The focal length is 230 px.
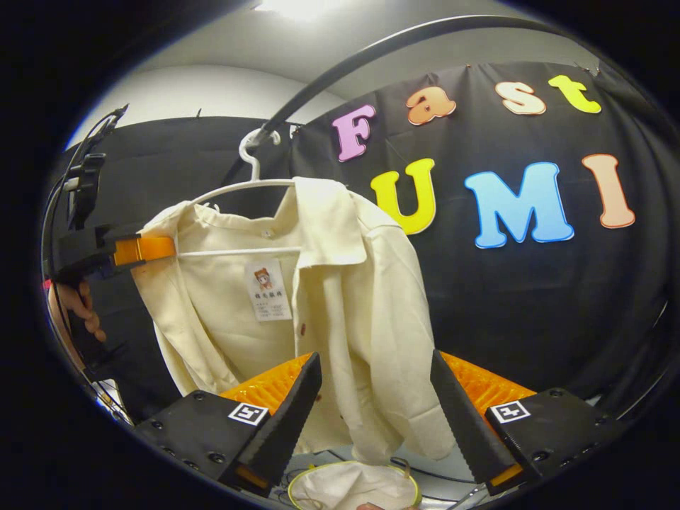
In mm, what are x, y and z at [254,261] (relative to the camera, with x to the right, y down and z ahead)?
(-100, 8, 251)

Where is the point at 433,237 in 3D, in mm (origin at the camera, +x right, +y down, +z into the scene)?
(317, -69, 729)

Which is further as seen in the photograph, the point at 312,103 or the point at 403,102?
the point at 312,103

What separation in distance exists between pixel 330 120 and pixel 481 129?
0.769m

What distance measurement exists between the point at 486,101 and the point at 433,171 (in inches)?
15.98

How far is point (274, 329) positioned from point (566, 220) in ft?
2.561

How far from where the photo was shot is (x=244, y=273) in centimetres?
25.0

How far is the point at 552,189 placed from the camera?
423 millimetres

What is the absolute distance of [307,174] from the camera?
3.687ft

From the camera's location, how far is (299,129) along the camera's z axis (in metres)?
1.154

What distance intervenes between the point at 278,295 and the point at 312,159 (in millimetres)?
1060

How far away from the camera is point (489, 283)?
608mm

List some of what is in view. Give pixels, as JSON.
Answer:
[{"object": "shirt", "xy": [346, 297]}]

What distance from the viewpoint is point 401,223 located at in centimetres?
80.6

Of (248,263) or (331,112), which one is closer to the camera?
(248,263)

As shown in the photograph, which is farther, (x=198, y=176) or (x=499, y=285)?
(x=198, y=176)

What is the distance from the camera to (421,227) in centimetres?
75.7

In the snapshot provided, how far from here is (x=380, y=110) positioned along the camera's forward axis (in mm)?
817
